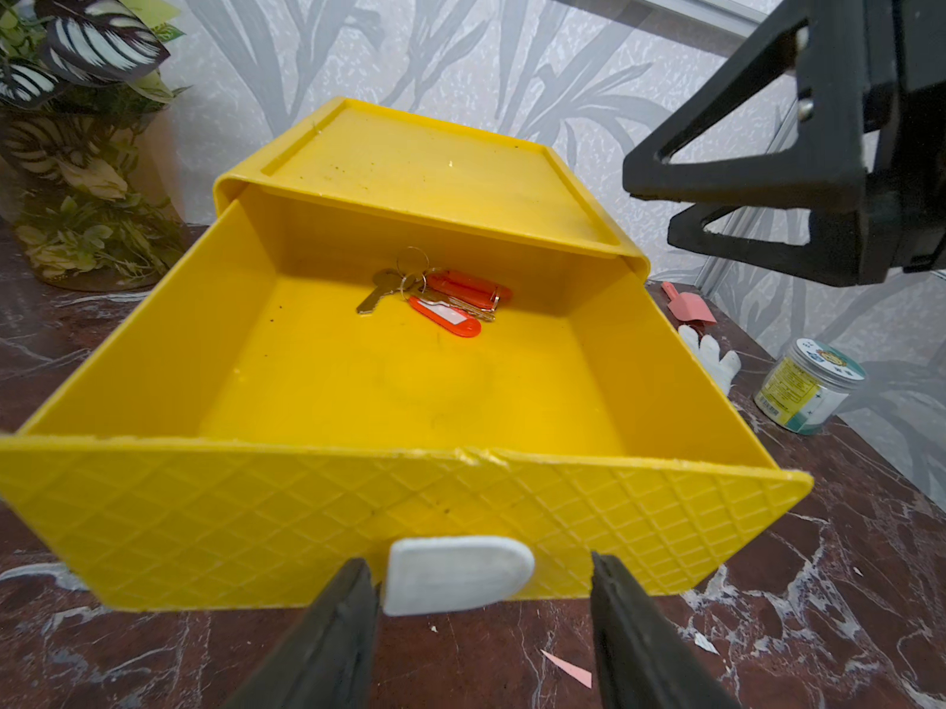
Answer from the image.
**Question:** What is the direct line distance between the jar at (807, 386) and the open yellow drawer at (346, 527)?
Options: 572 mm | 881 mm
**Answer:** 572 mm

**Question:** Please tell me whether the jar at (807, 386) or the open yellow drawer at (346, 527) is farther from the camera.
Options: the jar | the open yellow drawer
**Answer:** the jar

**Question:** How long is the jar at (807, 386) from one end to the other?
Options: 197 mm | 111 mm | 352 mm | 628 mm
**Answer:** 111 mm

